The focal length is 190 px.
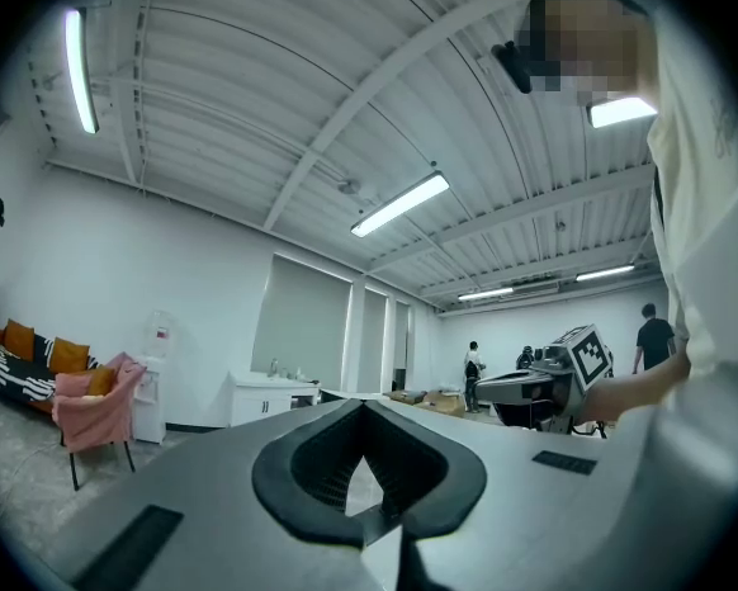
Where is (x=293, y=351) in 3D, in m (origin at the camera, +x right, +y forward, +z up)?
(-1.130, 2.668, -0.844)

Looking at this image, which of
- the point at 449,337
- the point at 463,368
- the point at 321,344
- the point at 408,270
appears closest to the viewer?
the point at 321,344

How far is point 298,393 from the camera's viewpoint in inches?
79.44

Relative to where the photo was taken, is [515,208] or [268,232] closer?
[515,208]

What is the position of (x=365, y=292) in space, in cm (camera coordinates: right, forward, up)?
(-6.4, 389.3, 6.6)

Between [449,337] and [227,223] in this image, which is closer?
[227,223]

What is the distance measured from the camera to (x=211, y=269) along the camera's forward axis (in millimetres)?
2019

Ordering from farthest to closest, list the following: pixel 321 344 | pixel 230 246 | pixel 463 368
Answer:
pixel 463 368, pixel 321 344, pixel 230 246

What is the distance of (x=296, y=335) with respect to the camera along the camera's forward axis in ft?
9.023

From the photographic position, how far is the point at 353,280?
3.689 metres

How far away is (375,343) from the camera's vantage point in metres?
3.851

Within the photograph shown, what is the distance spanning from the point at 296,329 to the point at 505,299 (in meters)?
4.754

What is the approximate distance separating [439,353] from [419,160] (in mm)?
4832

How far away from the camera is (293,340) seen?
2.704 m

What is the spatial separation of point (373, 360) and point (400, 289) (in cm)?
180.7

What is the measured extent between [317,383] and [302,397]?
25.7cm

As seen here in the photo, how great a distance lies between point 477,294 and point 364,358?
9.159 feet

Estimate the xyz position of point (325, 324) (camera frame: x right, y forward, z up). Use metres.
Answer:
(-0.738, 3.141, -0.481)

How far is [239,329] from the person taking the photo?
2.158m

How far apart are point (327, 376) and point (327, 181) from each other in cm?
284.1

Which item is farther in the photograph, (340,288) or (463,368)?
(463,368)

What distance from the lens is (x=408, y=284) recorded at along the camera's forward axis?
4.368m

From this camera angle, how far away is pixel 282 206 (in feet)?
6.584
